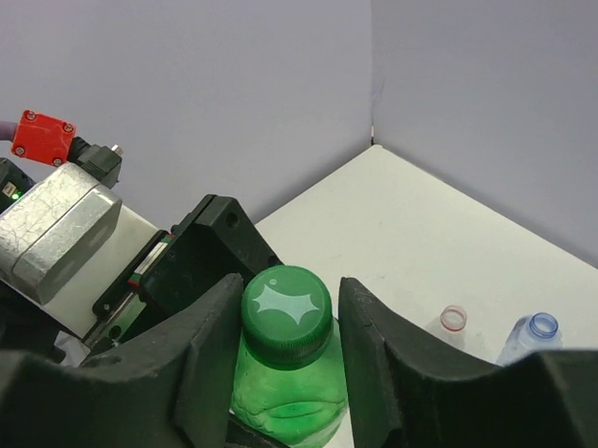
Q1. If you had to point to where the bottle at (x=536, y=332) isn't, would you point left or right of centre?
(A) right
(B) left
A1. B

Q2. To widen the gap between the bottle at (x=536, y=332) and the green cap at (x=285, y=301) by nudging only the green cap at (x=285, y=301), which side of the green cap at (x=285, y=301) do you touch, right or left, in the camera's view?
(A) right
(B) left
A2. A

